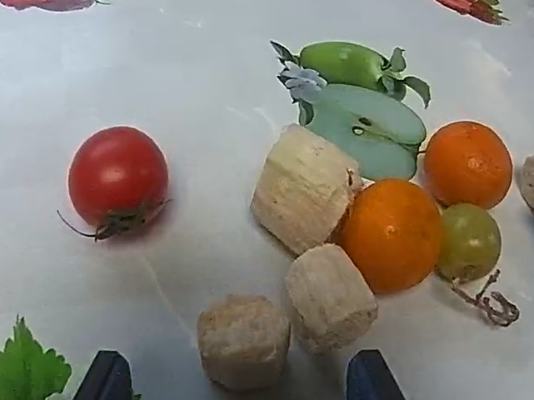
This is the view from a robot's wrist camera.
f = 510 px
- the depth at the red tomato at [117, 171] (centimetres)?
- approx. 14.5 cm
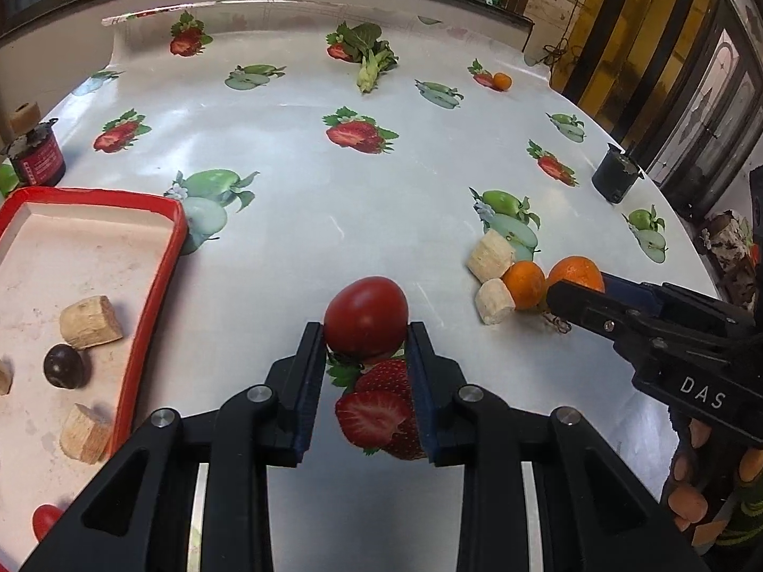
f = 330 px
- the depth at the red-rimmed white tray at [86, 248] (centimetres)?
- approx. 18.1 cm
